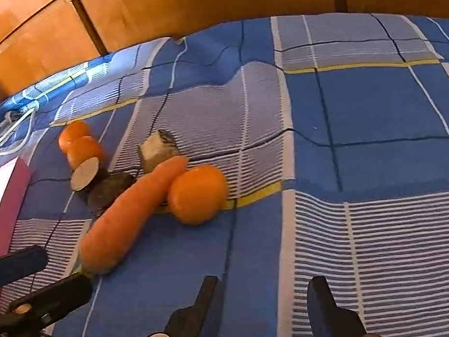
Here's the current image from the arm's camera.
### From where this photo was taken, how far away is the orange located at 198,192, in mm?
177 mm.

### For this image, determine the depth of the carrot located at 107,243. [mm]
172 mm.

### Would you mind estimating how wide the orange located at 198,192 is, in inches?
1.6 in.

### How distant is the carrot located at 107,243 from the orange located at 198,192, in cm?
6.9 cm.

